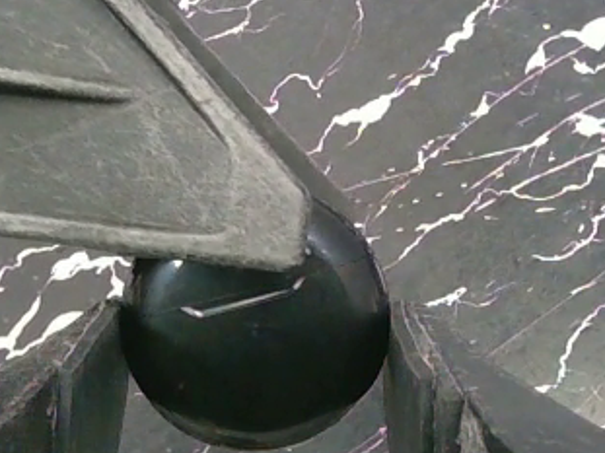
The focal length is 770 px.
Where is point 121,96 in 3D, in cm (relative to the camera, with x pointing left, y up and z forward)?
(2.8, 2.0, 11.8)

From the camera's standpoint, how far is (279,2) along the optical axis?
40.7 centimetres

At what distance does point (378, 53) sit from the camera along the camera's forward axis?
0.374m

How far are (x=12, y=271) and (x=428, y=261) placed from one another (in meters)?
0.210

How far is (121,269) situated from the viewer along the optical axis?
1.207 feet

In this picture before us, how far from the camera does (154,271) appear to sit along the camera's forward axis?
13.2 centimetres

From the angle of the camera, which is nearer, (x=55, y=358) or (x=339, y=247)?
(x=55, y=358)

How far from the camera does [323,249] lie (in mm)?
131

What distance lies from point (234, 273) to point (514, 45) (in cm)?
26.6

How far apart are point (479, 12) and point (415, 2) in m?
0.033

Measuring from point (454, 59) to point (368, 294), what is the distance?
0.820ft

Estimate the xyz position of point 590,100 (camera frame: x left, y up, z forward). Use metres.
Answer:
(-0.125, 0.055, 0.330)

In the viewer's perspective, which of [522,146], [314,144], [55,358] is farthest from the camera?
[314,144]

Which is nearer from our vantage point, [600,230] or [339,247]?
[339,247]

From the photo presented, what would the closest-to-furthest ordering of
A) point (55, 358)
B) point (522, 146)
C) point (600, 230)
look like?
point (55, 358)
point (600, 230)
point (522, 146)

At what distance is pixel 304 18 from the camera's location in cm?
39.7

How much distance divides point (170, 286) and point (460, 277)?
0.672ft

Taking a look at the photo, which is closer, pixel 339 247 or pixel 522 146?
pixel 339 247

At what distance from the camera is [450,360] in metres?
0.107

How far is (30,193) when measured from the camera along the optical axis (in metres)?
0.119

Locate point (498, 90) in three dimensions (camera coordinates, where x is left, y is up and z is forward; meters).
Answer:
(-0.089, 0.061, 0.345)

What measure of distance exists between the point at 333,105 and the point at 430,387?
27.4cm

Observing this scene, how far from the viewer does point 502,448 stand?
77 mm
